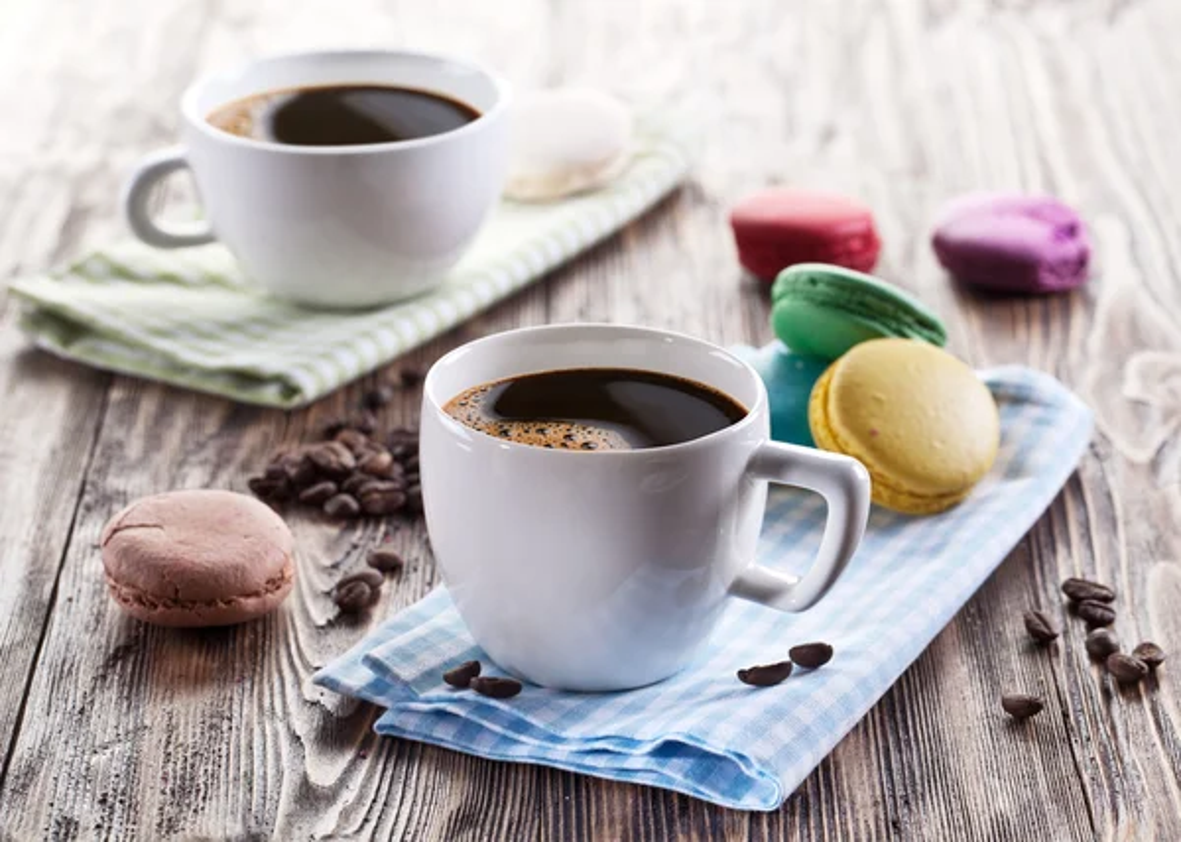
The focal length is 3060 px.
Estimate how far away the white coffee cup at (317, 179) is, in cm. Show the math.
Opposite edges: (128, 181), (504, 181)
Real span ≈ 9.9 cm
Span in the image = 504 - 128 = 376 px
Depth = focal length * real span / span in the image = 3060 * 9.9 / 376 = 80.6 cm
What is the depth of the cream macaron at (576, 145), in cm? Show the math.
Opposite edges: (510, 144), (630, 144)
Real span ≈ 3.5 cm
Span in the image = 630 - 510 = 120 px
Depth = focal length * real span / span in the image = 3060 * 3.5 / 120 = 89.2 cm
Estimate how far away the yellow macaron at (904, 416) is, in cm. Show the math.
Opposite edges: (808, 424), (999, 424)
Real span ≈ 4.4 cm
Span in the image = 999 - 808 = 191 px
Depth = focal length * real span / span in the image = 3060 * 4.4 / 191 = 70.5 cm
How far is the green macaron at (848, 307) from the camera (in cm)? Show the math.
Opposite edges: (770, 323), (942, 323)
Real span ≈ 4.1 cm
Span in the image = 942 - 770 = 172 px
Depth = focal length * real span / span in the image = 3060 * 4.1 / 172 = 72.9 cm
